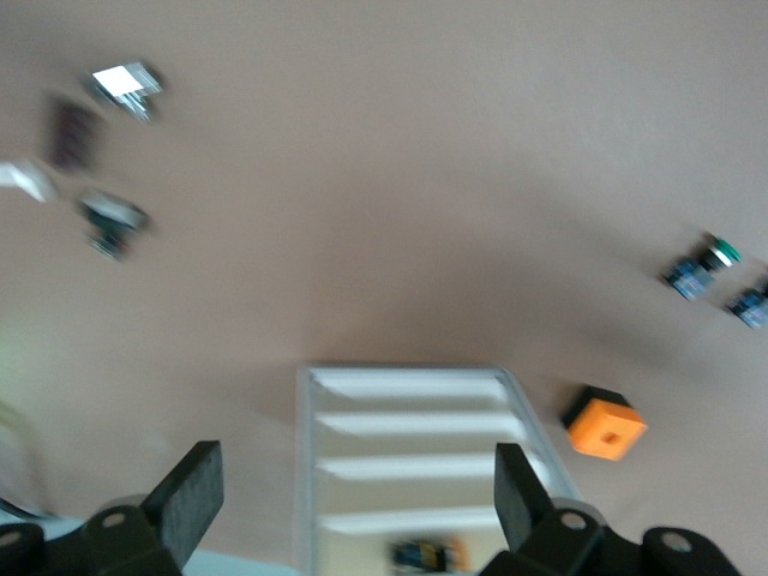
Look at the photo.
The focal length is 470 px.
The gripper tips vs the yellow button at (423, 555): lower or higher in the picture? higher
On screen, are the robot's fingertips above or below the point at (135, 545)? above
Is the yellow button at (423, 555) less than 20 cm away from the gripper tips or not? no
